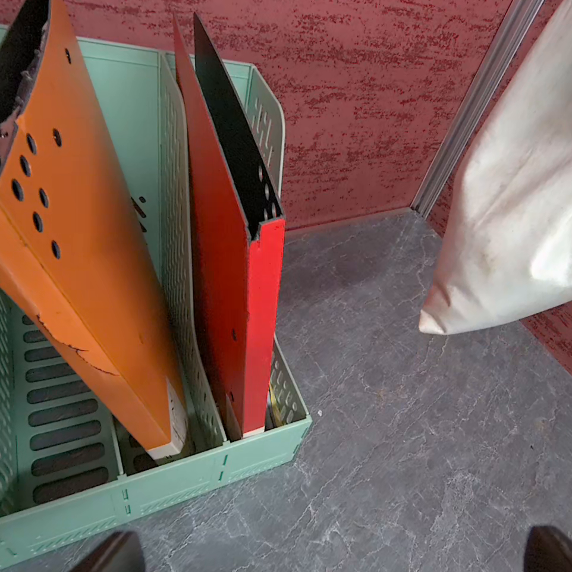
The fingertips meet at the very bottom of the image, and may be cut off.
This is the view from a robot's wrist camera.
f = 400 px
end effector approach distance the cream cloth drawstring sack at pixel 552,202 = 19 cm
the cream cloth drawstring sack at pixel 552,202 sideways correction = right by 14 cm
